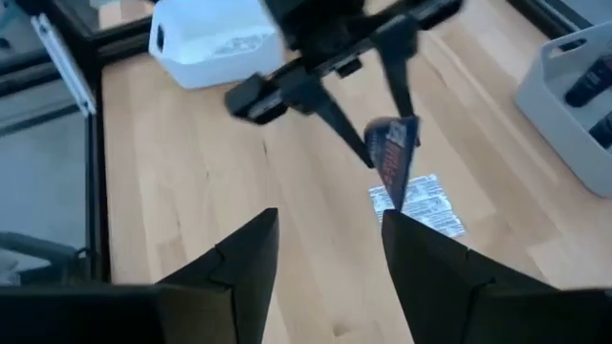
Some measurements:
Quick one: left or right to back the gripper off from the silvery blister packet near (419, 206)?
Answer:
left
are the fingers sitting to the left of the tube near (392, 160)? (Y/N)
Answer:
Y
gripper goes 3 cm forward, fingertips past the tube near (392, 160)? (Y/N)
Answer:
N
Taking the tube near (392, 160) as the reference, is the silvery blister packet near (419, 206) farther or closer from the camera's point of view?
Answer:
farther
